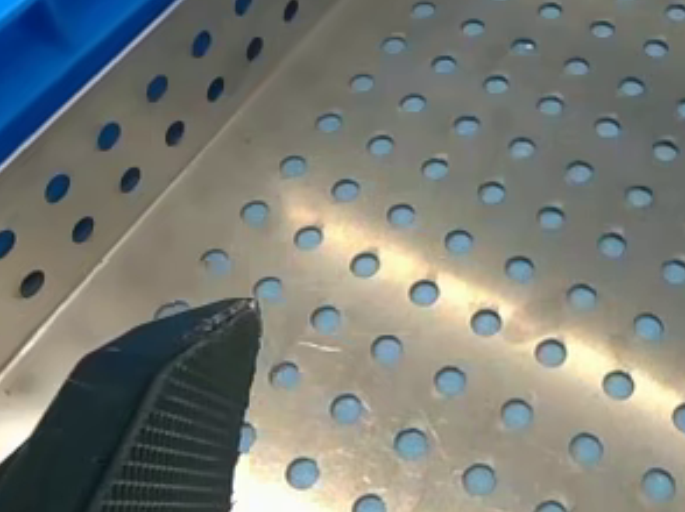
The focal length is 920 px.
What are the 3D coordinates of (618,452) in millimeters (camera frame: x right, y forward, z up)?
(58, 192, -41)

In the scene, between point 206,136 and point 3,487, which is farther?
point 206,136

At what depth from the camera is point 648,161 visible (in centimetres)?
23.1

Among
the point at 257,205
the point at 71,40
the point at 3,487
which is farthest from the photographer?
the point at 257,205

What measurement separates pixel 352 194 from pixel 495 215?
0.036 meters

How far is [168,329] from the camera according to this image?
0.090 metres

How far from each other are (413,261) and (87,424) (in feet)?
0.503

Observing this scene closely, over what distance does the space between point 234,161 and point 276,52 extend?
35mm

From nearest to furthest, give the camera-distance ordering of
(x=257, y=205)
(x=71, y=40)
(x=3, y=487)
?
(x=3, y=487) < (x=71, y=40) < (x=257, y=205)

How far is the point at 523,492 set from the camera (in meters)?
0.190

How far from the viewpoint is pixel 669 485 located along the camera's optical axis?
7.41 inches

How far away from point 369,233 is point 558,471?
73mm

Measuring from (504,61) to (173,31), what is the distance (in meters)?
0.092

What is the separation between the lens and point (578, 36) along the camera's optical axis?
0.839 ft

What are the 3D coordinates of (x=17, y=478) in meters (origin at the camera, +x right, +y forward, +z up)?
(-0.023, 0.069, -0.016)

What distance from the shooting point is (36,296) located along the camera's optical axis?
0.217 metres

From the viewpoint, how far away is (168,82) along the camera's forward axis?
221mm

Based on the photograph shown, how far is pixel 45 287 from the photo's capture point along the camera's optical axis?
0.715 ft

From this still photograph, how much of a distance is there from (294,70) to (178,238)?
0.197 ft

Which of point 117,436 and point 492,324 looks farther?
point 492,324

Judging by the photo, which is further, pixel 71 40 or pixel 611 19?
pixel 611 19

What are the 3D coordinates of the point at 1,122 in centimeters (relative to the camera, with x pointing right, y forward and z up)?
(-6.8, 19.5, 2.7)

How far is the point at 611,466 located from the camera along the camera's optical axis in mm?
191
